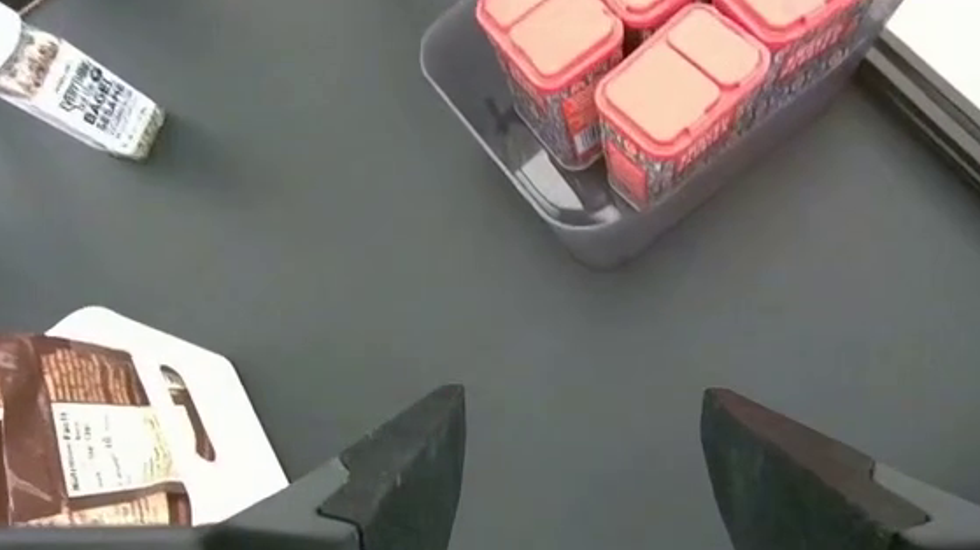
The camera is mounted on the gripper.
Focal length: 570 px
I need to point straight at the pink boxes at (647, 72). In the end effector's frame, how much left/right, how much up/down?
Move the gripper 1.4 inches right and 2.6 inches up.

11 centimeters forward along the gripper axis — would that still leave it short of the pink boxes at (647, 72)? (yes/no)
Yes

